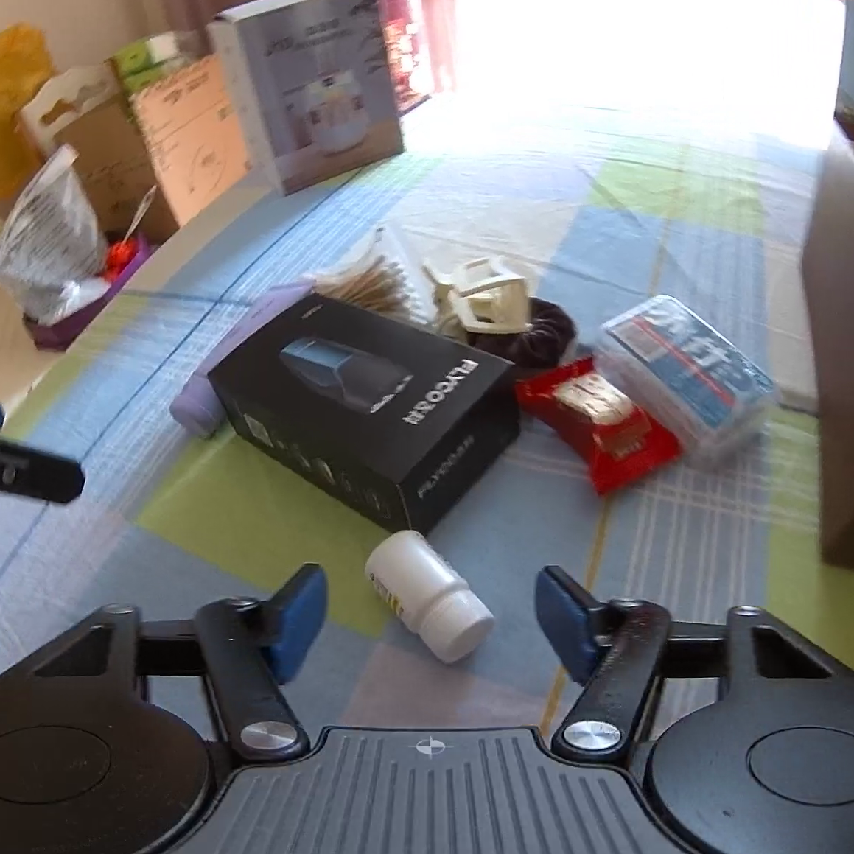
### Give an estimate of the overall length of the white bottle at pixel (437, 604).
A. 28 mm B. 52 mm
B. 52 mm

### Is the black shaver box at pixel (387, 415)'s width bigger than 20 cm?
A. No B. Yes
A. No

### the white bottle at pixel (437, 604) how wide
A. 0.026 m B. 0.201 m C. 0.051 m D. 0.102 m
A. 0.026 m

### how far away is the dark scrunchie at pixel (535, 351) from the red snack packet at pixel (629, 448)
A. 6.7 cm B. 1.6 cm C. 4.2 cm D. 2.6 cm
A. 6.7 cm

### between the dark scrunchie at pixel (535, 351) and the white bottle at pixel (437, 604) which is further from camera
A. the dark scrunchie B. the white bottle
A. the dark scrunchie

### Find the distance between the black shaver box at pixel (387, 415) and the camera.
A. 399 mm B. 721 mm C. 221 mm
C. 221 mm

